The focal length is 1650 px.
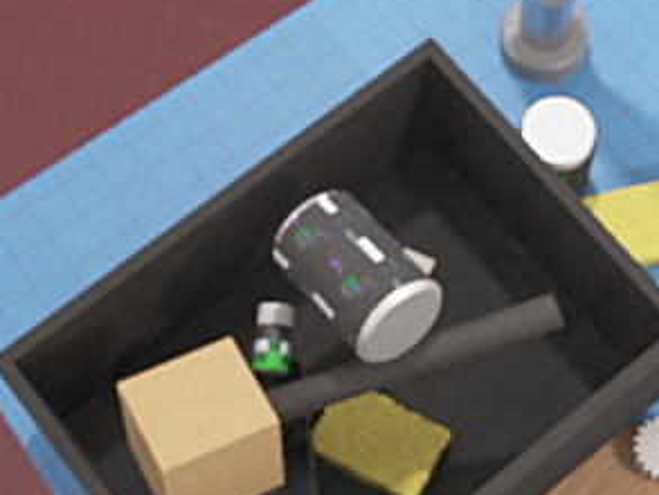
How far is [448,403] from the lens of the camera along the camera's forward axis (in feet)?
4.318

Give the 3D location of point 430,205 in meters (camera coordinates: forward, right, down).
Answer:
(1.374, 0.084, -0.035)

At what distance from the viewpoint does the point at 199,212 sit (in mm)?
1205

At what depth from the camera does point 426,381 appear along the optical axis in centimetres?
132.3

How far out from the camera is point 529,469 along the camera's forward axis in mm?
1126

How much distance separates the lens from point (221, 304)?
1357mm

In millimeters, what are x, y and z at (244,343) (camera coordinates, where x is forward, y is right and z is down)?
(1344, -68, 77)

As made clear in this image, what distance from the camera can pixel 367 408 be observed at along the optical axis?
4.209 feet

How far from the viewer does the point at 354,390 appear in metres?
1.201

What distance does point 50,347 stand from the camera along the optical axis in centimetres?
120.1

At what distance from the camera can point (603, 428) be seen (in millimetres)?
1212

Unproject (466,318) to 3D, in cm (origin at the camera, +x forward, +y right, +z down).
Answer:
(133.9, 11.1, 5.8)
